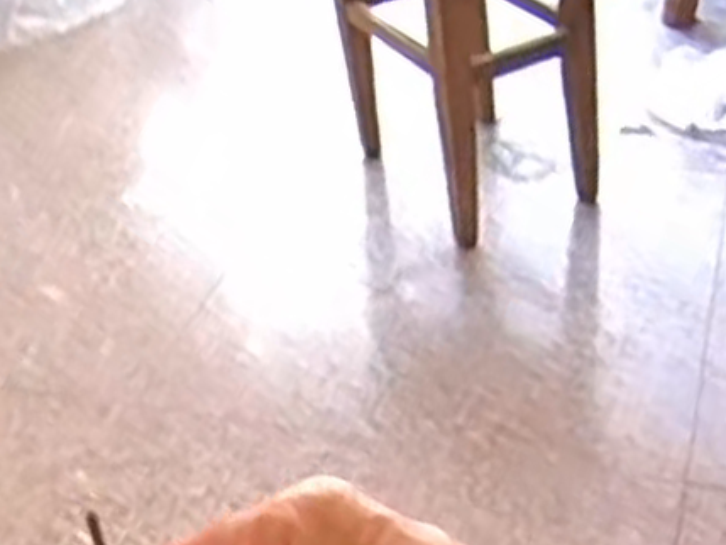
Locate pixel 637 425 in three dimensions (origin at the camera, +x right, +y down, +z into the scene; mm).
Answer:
(279, 156, 1251)

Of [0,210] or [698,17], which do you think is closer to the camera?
[0,210]

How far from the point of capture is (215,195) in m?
1.78

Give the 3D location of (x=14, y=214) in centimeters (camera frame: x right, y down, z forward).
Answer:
(-47.0, -8.0, 171.4)

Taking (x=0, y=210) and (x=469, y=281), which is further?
(x=0, y=210)

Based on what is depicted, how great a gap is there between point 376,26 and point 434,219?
10.28 inches

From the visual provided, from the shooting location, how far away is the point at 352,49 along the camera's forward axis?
166.6cm

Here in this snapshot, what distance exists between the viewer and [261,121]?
178.7 centimetres

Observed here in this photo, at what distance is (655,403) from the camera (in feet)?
4.19

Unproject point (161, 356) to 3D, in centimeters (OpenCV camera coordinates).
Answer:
(-22.6, 9.4, 142.3)

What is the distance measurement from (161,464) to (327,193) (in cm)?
58.1

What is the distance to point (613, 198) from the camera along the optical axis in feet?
5.27

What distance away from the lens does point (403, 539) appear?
0.31 metres

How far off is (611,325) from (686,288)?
0.387 ft

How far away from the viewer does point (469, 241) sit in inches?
60.83

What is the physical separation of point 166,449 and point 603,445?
0.44m

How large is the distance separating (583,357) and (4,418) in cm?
62.5

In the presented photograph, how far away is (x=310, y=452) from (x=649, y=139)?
75.5 centimetres

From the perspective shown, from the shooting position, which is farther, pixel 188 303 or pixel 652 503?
pixel 188 303

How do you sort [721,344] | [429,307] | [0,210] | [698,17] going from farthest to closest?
1. [698,17]
2. [0,210]
3. [429,307]
4. [721,344]

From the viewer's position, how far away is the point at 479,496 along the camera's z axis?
1.20 metres

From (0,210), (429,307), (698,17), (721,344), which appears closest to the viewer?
(721,344)

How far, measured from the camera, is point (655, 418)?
49.41 inches
